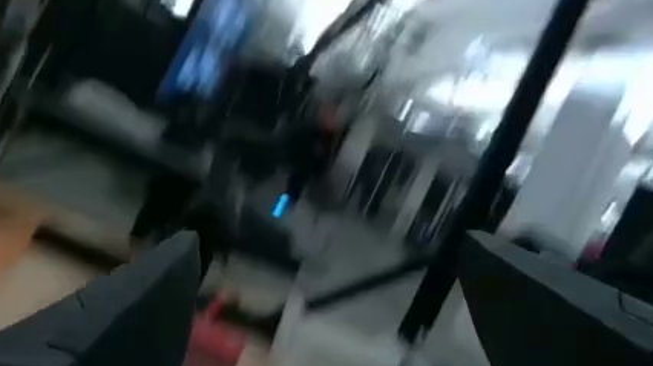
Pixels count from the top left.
Question: What's the as-the-crow-flies distance from point <489, 161> to point <618, 120> in cm? Just the number.
Answer: 269

Question: what depth is point <138, 40> at
Use cm. Just the number.
Answer: 129

Question: What depth would a depth sensor at the camera report for point <465, 3> in cm? Just the number.
Answer: 340

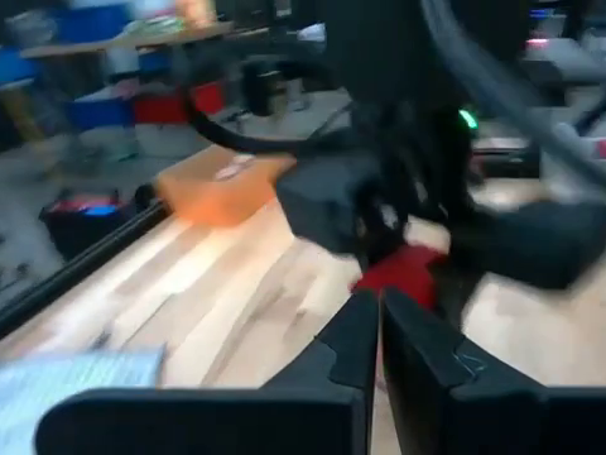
Question: What's the as-the-crow-flies distance from point <107, 154> to point <438, 410> in cm? Just the number.
Answer: 483

Question: what depth is point <438, 410> at
Use cm. Just the number.
Answer: 6

Question: What depth would a depth sensor at the camera report for point <466, 204> in cm? Just the number.
Answer: 20

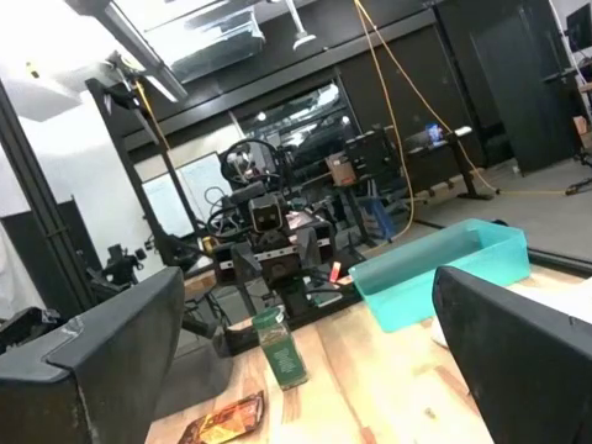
Question: What's the as-the-crow-flies distance from point <355, 213> to point <461, 101> in cm? Just the number.
Answer: 189

Question: what depth is point <444, 238> at
Use cm. Just the number.
Answer: 78

Question: What depth would a depth sensor at the camera report for point <308, 415> in cm? Just the number.
Answer: 49

